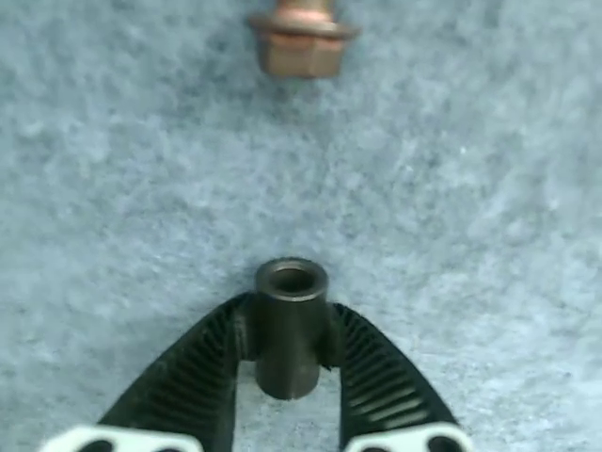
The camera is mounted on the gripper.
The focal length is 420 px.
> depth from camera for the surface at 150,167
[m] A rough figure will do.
0.09 metres
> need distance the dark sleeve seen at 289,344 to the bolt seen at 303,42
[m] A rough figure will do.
0.07 metres
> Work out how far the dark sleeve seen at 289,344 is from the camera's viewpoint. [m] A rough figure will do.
0.11 metres
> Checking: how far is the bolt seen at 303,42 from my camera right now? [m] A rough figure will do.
0.07 metres
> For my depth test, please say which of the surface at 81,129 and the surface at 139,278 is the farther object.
the surface at 139,278
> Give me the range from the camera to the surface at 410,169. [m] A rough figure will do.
0.10 metres
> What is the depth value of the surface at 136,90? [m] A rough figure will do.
0.09 metres
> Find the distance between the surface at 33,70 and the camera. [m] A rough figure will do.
0.08 metres
